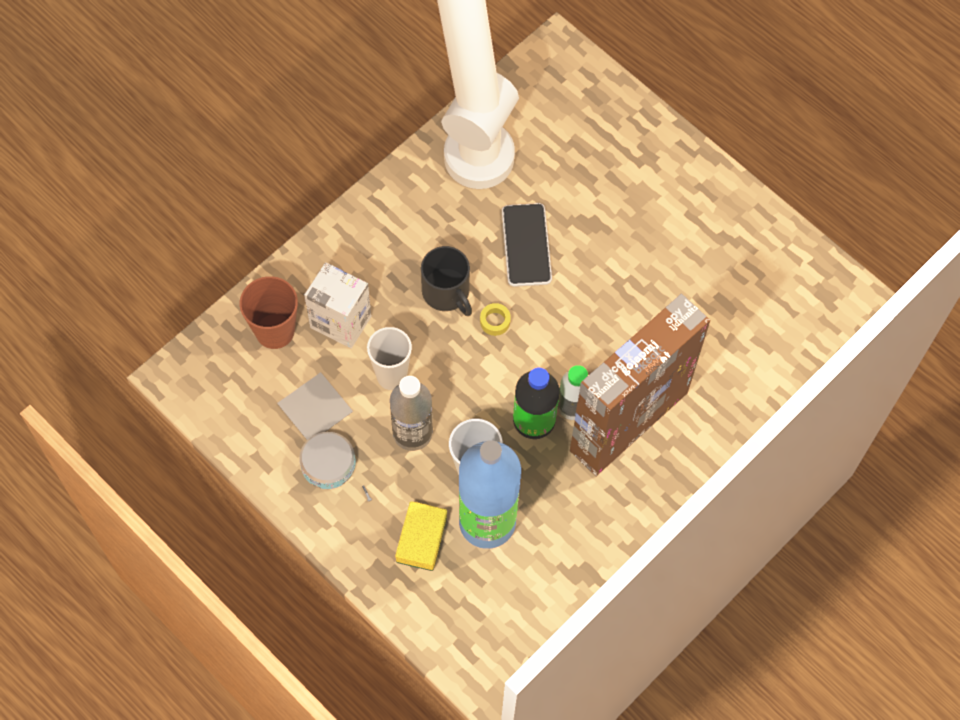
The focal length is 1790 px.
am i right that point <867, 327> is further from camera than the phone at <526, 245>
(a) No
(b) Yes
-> a
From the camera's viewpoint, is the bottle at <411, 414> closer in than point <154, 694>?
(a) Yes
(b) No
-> a
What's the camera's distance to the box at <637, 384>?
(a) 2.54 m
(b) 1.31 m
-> a
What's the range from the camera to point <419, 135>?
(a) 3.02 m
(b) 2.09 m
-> a
